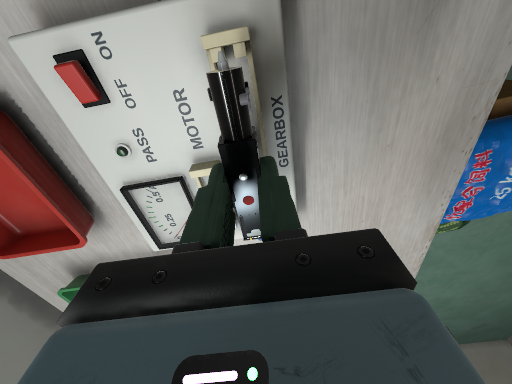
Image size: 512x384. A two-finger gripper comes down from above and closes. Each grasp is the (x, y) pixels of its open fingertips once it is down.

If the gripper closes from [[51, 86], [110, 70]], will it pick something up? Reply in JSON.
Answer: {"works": true}

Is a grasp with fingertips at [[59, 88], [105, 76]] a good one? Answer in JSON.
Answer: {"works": true}

